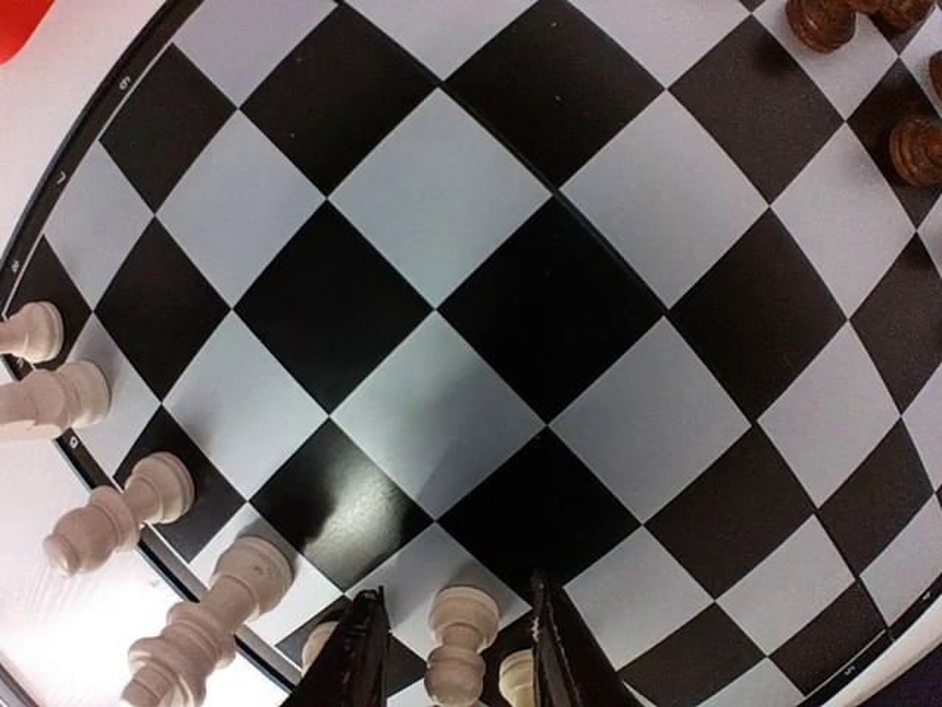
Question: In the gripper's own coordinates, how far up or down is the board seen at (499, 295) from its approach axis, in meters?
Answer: 0.056 m up

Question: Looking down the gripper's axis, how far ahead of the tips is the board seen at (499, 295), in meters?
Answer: Roughly 0.030 m

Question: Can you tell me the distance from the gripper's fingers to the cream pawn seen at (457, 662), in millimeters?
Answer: Roughly 11 mm

